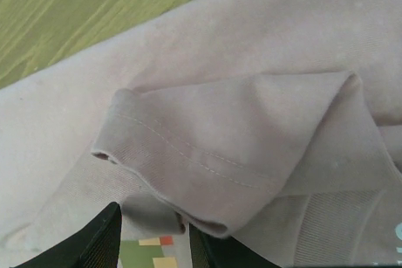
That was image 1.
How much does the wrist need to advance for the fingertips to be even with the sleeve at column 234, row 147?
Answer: 1.0 centimetres
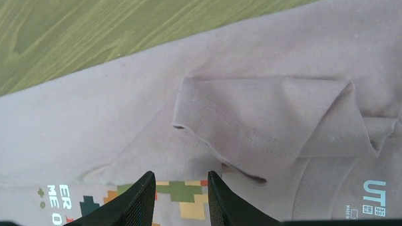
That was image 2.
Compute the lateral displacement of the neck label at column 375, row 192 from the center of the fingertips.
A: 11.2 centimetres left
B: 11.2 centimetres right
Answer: B
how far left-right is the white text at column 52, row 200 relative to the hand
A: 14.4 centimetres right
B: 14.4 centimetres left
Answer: B
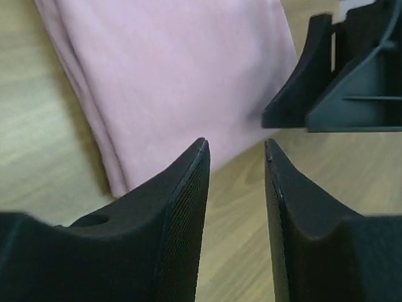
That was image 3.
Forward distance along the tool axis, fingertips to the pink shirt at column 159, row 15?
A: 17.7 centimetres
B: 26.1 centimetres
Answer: A
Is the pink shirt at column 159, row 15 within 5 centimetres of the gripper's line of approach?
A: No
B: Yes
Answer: A
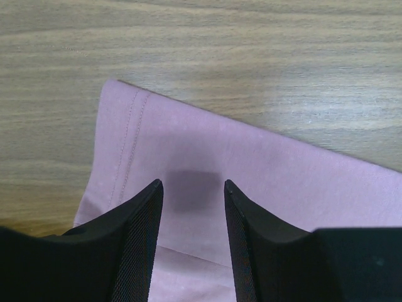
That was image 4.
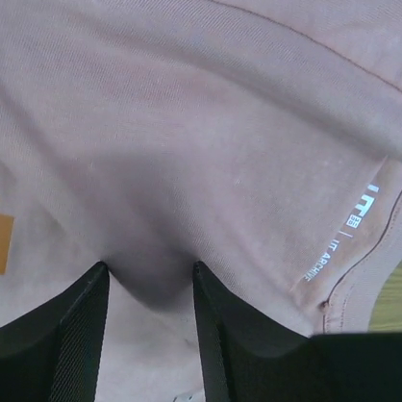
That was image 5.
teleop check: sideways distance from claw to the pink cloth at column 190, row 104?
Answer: 1.6 centimetres right
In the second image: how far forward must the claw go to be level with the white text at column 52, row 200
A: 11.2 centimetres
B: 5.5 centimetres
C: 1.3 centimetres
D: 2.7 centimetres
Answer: B
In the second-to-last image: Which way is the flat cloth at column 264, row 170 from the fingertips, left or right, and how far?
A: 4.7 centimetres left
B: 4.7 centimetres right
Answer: B
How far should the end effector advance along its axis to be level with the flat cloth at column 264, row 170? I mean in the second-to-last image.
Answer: 1.4 centimetres
